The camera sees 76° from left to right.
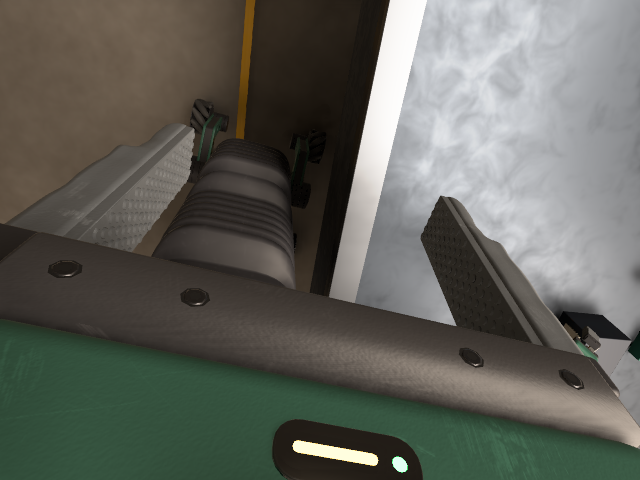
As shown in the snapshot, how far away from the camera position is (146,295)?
2.57 inches

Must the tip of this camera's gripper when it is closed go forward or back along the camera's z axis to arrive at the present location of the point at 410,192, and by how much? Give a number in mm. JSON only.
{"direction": "forward", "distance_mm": 574}

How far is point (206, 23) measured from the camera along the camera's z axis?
1353mm

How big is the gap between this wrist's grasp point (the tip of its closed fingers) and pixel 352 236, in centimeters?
60.9

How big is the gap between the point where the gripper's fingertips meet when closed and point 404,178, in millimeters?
590

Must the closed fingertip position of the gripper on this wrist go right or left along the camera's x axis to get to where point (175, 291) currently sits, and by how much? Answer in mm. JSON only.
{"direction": "left", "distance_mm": 22}

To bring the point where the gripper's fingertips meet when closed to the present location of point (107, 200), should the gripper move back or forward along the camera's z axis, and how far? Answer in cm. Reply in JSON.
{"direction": "back", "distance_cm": 7.8}

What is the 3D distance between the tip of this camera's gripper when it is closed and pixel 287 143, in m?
1.410

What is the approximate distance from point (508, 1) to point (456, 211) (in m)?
0.628

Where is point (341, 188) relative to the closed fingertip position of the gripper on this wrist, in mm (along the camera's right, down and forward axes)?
(64, -125, 996)

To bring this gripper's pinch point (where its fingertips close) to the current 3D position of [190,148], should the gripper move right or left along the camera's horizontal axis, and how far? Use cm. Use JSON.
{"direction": "left", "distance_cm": 5.3}

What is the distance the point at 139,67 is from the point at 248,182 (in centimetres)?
74.4

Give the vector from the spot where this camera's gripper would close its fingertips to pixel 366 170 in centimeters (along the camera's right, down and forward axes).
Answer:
(8.6, -10.1, 54.9)

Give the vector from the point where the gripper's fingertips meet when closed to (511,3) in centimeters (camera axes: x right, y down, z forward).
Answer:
(30.0, -34.4, 44.9)

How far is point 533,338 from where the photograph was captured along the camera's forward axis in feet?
0.348

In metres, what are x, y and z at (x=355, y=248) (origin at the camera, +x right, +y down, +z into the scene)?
(0.070, 0.017, 0.802)

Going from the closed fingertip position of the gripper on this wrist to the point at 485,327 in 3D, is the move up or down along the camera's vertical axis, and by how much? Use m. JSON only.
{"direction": "down", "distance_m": 0.051}

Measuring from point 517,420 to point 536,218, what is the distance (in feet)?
2.749

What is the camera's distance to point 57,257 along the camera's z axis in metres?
0.067

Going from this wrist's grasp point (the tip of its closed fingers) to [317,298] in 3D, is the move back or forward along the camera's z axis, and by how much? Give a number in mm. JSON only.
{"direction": "back", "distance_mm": 107}
